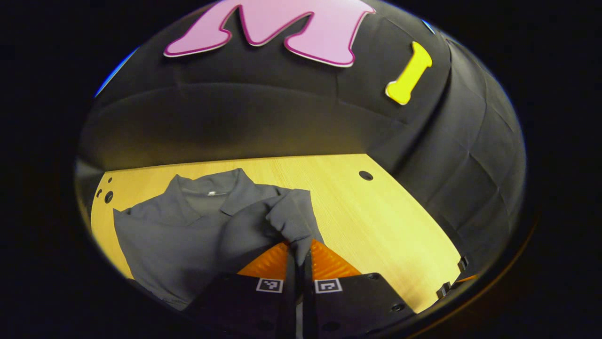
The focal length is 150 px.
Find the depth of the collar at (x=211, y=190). Approximately 29.7 centimeters
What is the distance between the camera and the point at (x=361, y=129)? Approximately 42.7 centimeters
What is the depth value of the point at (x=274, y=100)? Approximately 26.3 centimeters
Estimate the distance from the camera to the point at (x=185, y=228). Approximately 19.9 centimeters
